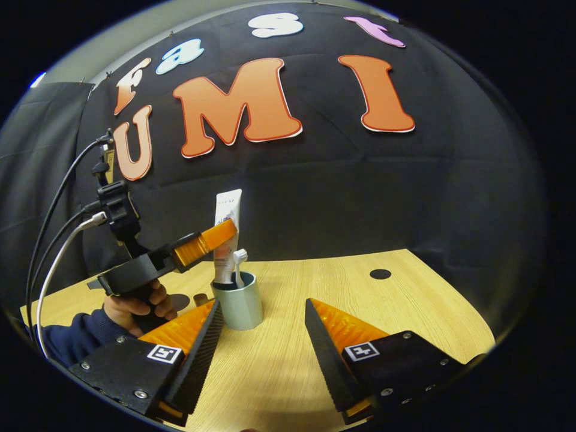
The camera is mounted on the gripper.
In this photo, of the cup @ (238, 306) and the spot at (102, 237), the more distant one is the spot at (102, 237).
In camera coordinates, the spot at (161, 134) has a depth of 19 inches.
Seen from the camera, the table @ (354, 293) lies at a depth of 14 inches.
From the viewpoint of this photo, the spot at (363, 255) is 22 inches away.
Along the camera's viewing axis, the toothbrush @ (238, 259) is 10 inches out.
